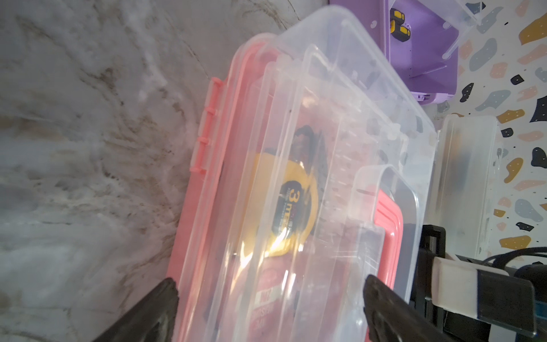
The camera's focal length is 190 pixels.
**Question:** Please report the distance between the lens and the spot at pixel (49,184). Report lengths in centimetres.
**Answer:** Approximately 11.8 cm

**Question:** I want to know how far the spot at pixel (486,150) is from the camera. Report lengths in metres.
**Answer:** Approximately 0.316 m

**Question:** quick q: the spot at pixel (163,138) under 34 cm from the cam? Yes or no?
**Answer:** Yes

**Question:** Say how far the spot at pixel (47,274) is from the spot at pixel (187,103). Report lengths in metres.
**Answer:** Approximately 0.140 m

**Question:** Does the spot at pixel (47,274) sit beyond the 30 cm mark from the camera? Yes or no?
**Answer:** No

